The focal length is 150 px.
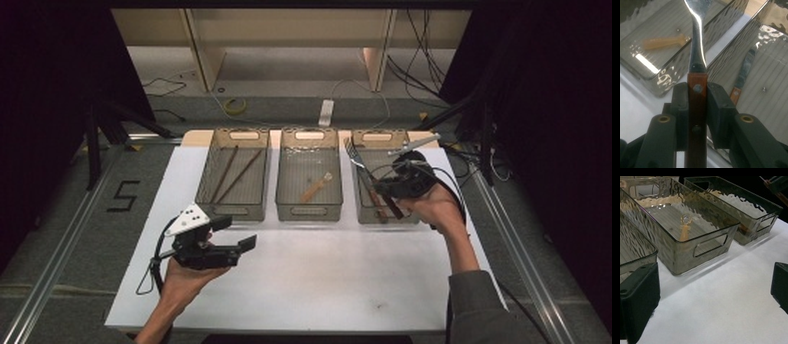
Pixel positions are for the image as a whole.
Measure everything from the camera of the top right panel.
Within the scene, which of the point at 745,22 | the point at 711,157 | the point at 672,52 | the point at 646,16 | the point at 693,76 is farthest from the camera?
the point at 745,22

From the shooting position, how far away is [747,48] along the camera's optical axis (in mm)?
296

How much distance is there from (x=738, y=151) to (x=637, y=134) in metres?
0.199

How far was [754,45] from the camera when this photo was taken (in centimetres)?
30.0

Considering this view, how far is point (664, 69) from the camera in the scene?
186 mm

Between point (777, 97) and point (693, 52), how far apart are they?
0.707ft

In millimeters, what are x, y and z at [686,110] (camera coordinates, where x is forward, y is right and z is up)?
(69, -8, -12)

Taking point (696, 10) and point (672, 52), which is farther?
point (672, 52)

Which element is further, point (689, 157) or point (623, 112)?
point (623, 112)

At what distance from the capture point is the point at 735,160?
2.68 inches

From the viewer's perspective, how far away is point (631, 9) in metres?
0.264

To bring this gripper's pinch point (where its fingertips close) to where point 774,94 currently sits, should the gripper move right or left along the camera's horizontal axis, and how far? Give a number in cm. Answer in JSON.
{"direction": "right", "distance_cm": 11.9}

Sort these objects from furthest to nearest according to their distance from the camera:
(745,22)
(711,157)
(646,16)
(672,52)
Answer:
(745,22), (646,16), (672,52), (711,157)

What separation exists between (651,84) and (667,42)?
0.118 m

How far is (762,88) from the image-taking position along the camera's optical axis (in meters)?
0.266

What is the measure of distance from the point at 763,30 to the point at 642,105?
0.268 meters

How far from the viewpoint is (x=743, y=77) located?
0.883ft

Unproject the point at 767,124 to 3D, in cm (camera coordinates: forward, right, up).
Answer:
(24.2, 9.5, -6.1)

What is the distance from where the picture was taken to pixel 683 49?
0.198 metres

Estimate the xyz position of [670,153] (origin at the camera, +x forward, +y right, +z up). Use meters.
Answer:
(0.047, -0.011, -0.022)

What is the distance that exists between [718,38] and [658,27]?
125 millimetres

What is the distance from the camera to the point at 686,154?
0.086 meters

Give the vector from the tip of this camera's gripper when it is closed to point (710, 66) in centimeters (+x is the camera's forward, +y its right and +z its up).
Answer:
(8.1, 1.4, 2.8)

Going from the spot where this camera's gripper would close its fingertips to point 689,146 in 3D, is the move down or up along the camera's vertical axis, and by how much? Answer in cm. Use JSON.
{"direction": "down", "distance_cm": 2.9}

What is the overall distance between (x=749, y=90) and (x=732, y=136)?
20.2cm

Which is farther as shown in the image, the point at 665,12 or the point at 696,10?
the point at 665,12

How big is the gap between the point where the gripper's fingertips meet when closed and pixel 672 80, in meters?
0.130
